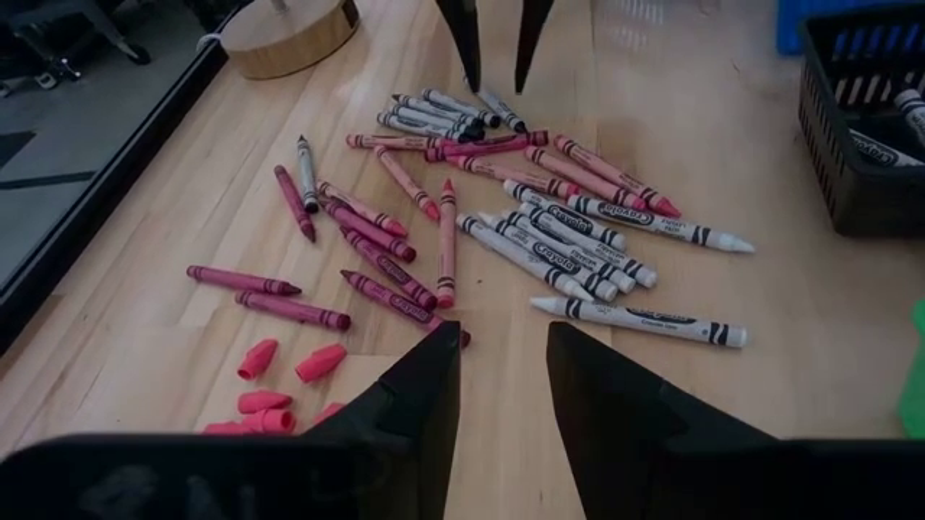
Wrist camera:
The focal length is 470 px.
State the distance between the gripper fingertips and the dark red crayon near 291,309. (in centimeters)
18.4 centimetres.
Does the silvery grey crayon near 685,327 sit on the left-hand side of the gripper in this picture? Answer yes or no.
No.
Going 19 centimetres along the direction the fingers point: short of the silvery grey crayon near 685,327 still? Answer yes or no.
No.
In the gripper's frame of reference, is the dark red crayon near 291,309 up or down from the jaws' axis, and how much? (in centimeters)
5.7 centimetres down.
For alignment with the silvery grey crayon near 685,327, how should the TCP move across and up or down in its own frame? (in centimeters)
8.4 centimetres right, then 3.8 centimetres down.
